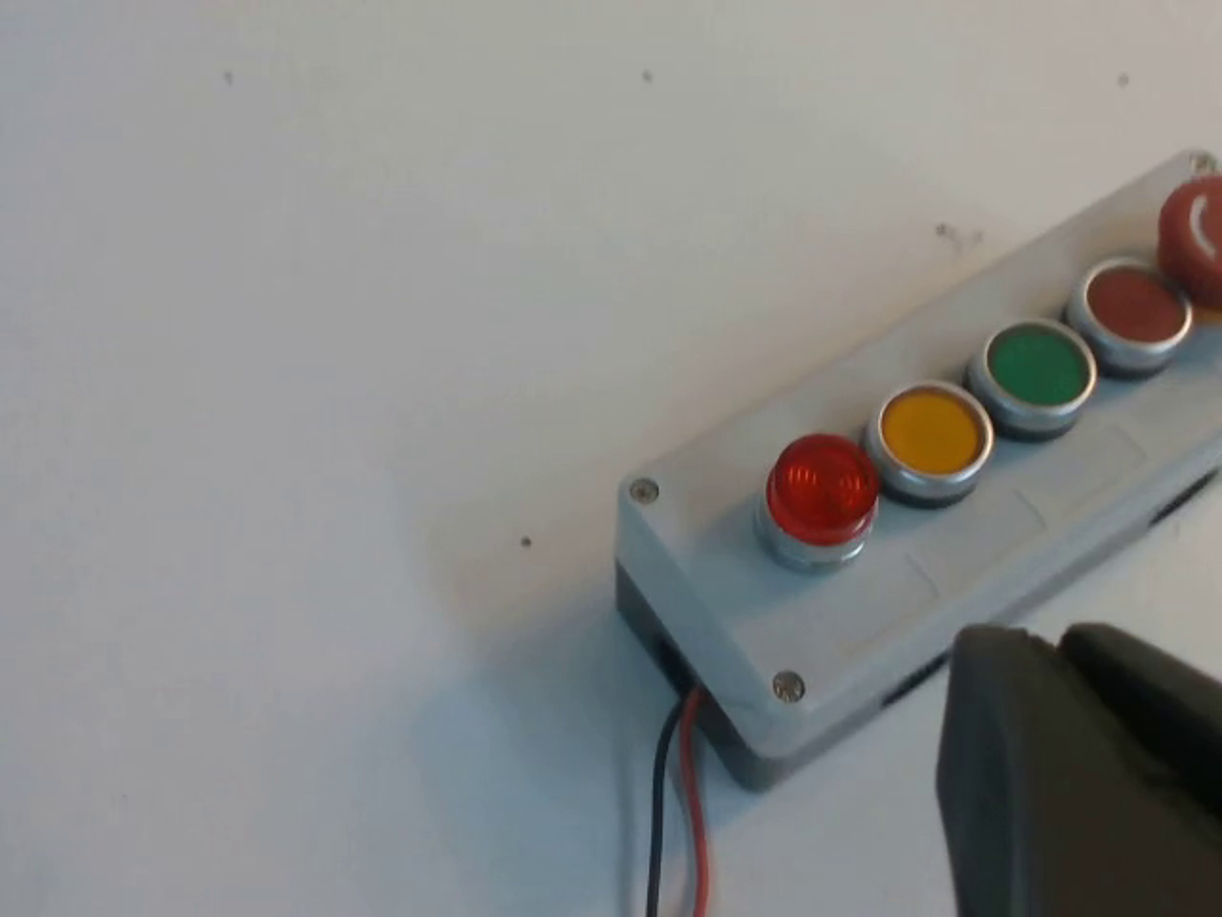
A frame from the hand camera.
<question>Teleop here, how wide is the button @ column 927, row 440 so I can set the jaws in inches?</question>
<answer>1 inch</answer>
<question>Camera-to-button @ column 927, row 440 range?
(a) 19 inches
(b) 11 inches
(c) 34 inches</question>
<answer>(b)</answer>
